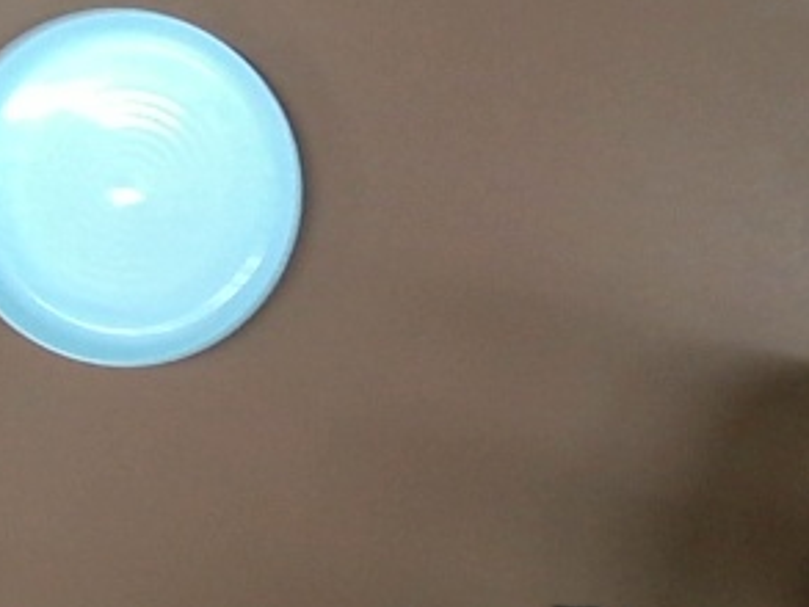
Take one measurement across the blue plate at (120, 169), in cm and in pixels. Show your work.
Actual span ≈ 18.9 cm
Edge pixels: (121, 9), (121, 365)
Apparent span = 365 - 9 = 356 px
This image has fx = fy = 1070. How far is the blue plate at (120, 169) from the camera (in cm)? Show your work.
Distance = focal length × actual span / apparent span = 1070 × 18.9 / 356 = 56.8 cm
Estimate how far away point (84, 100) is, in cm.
57.1
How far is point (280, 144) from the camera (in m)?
0.565
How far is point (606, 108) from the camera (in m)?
0.579
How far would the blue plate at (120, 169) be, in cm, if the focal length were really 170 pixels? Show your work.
Distance = focal length × actual span / apparent span = 170 × 18.9 / 356 = 9.0 cm
